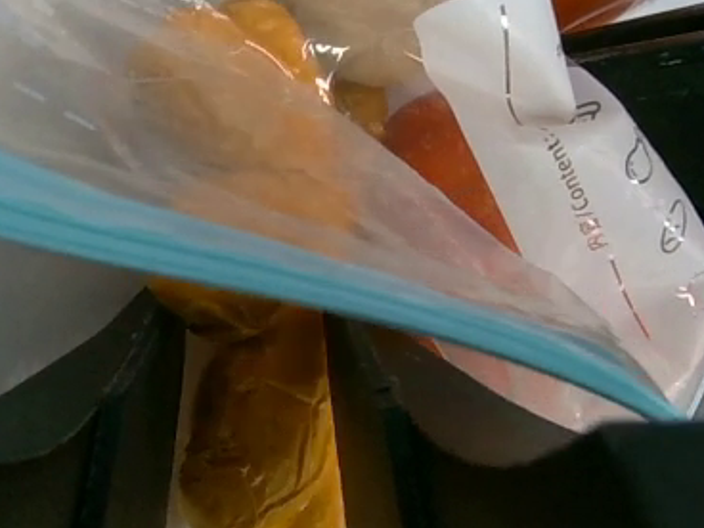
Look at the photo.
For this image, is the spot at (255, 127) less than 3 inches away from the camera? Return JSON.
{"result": false}
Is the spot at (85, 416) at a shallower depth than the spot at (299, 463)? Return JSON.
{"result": true}
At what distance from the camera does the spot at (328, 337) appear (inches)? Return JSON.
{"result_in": 5.2}
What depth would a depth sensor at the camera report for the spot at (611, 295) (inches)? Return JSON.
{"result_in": 5.7}
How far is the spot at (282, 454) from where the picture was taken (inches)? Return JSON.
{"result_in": 5.0}
